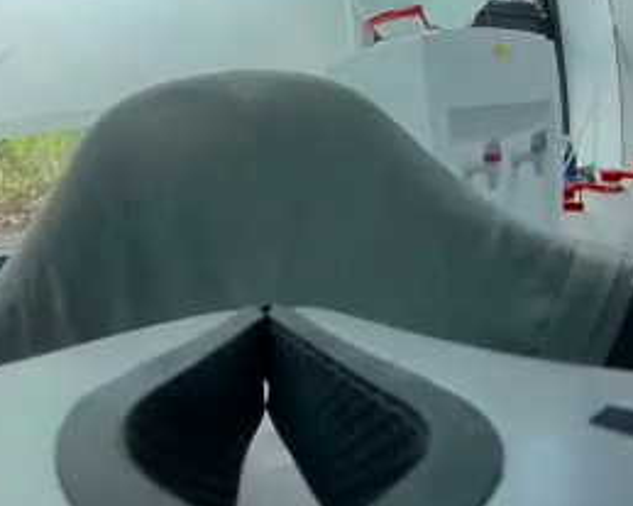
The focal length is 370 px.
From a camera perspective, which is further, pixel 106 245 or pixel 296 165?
pixel 296 165

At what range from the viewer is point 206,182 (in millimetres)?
284

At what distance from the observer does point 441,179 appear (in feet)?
1.025

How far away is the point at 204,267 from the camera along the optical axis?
296mm

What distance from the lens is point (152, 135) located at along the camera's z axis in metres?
0.265

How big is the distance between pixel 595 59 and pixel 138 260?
164.3 cm

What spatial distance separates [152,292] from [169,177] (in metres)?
0.092

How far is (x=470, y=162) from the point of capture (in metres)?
0.466

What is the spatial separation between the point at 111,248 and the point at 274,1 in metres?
0.973

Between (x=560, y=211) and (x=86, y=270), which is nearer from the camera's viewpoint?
(x=86, y=270)

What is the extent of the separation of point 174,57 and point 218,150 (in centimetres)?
79.0

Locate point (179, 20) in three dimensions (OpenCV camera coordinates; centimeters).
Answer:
(-37.6, -62.8, 82.5)

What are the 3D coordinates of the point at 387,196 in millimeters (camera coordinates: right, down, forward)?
(61, -46, 316)

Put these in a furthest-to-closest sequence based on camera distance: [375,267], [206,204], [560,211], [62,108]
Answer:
[62,108] → [560,211] → [375,267] → [206,204]

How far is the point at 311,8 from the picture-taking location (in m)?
0.943

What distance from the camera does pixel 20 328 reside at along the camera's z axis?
0.207 m

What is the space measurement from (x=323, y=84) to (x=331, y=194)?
101mm

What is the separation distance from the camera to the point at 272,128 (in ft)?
0.969

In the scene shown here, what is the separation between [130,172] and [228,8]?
873mm

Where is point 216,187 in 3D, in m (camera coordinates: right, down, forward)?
(-0.080, -0.051, 0.288)

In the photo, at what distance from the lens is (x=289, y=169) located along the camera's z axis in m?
0.302

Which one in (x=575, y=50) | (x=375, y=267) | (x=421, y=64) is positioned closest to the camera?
(x=375, y=267)

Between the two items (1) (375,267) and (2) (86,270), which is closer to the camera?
(2) (86,270)
